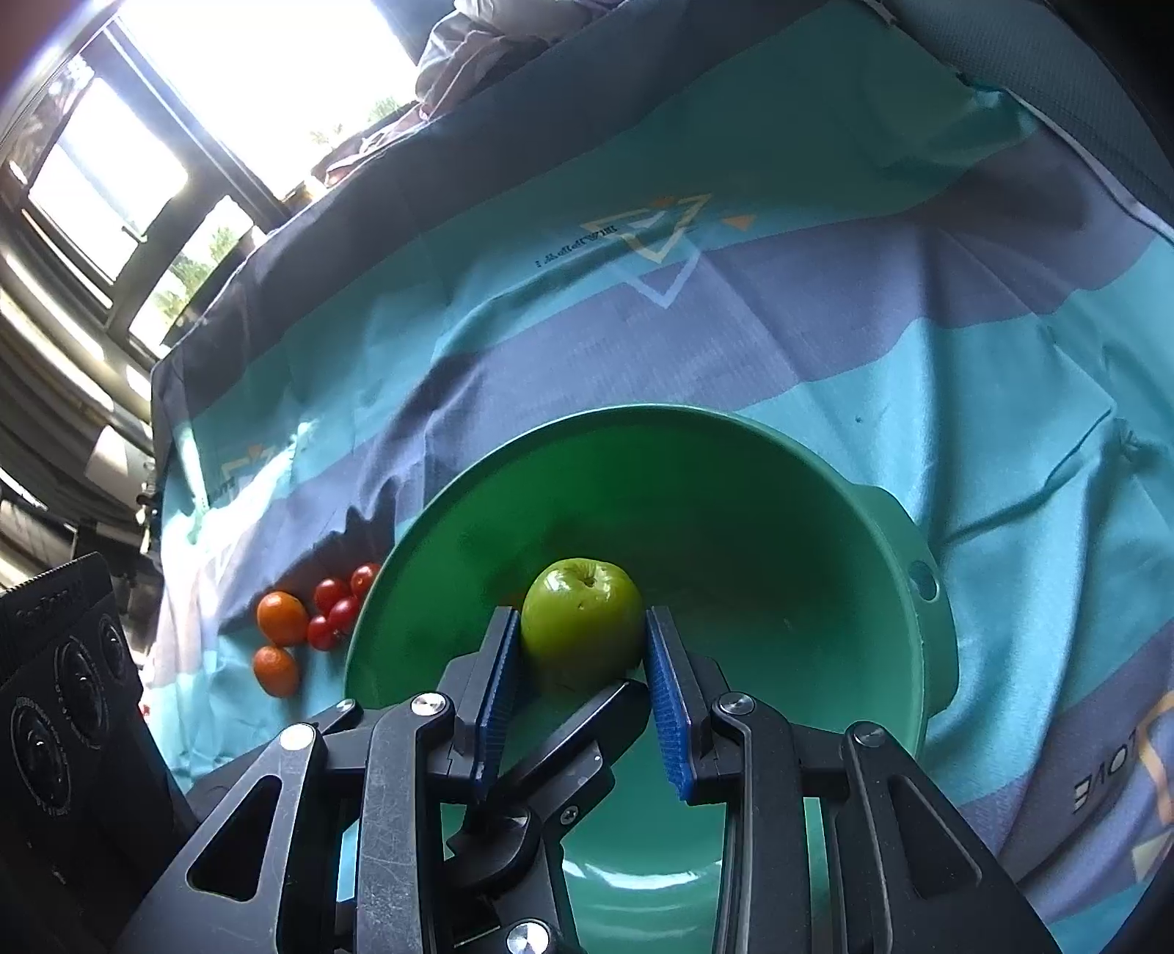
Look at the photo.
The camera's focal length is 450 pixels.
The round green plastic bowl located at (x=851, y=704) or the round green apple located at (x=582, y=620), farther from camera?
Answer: round green plastic bowl
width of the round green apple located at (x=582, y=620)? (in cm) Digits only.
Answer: 3.1
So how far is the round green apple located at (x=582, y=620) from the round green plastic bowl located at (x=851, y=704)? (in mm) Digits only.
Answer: 104
